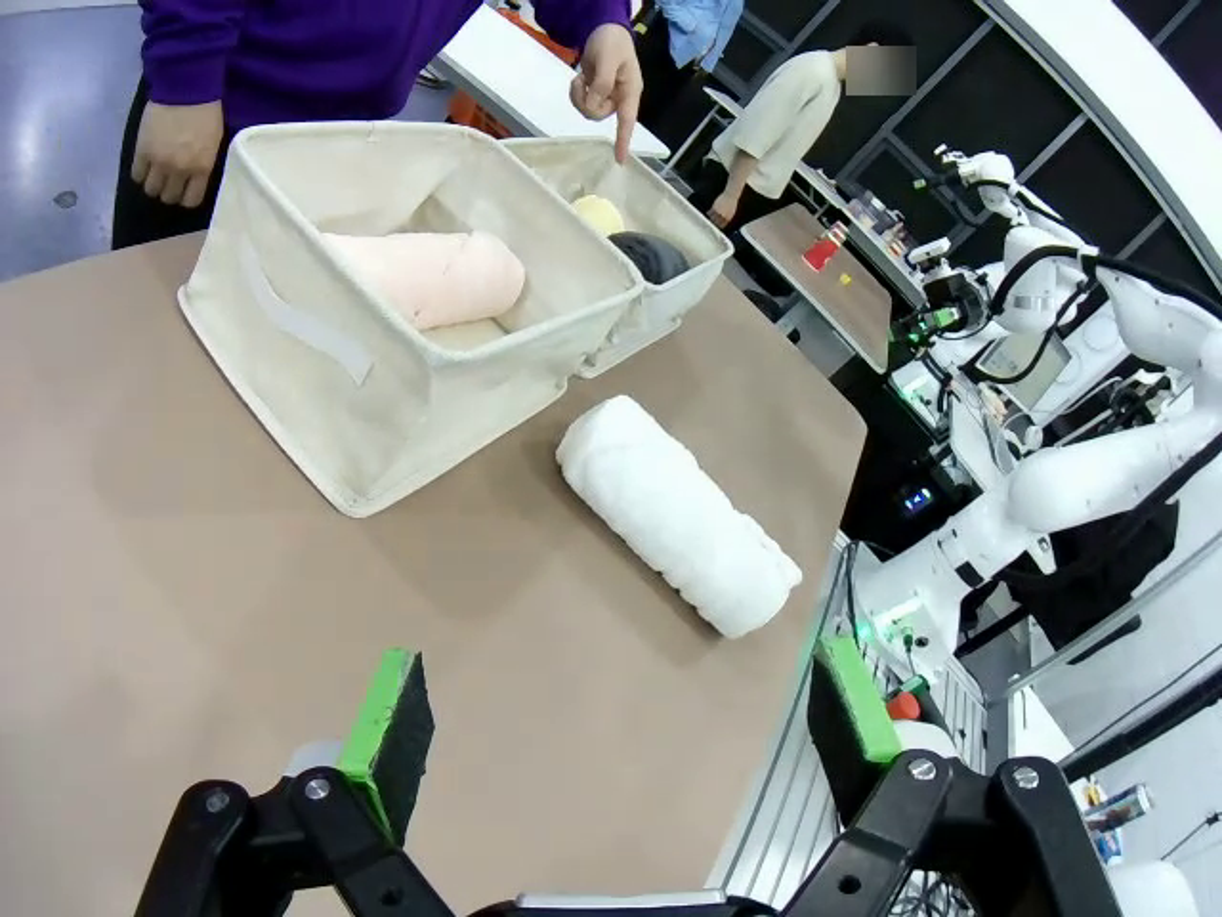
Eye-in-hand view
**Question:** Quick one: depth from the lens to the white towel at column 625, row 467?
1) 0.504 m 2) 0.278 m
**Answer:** 1) 0.504 m

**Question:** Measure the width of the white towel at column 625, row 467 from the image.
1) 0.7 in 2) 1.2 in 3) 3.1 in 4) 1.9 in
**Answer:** 3) 3.1 in

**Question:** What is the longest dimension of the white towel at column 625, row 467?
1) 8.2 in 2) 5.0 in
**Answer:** 1) 8.2 in

